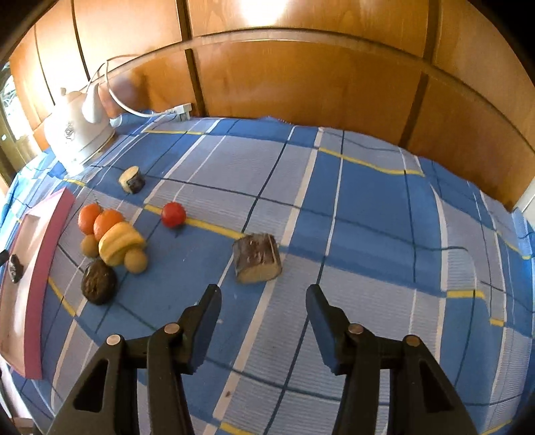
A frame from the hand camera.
> Could a parallel gripper set to 2 cm close around the log-shaped chunk at column 257, row 263?
Nope
> If you stretched a string from the smaller chunk at column 132, row 180 straight to the red tomato at column 173, row 215, how long would it be, in centimeters? Roughly is fine. Leave out the unit.
10
